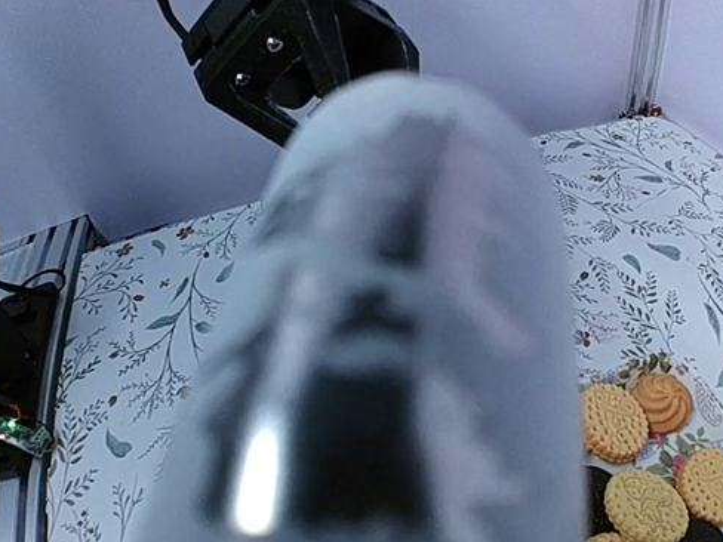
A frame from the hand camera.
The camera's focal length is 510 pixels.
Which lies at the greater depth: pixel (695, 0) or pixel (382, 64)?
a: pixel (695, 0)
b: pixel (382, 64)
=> a
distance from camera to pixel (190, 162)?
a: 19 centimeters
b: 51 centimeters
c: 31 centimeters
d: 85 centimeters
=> b
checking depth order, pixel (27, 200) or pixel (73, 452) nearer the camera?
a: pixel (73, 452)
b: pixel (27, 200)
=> a
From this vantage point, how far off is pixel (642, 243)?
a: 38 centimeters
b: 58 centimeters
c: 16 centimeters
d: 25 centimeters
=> a
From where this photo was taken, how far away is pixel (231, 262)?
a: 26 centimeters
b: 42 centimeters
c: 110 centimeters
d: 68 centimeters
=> b
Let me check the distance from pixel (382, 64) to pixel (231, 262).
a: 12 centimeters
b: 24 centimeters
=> b
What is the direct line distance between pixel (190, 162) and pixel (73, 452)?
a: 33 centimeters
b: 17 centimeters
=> a
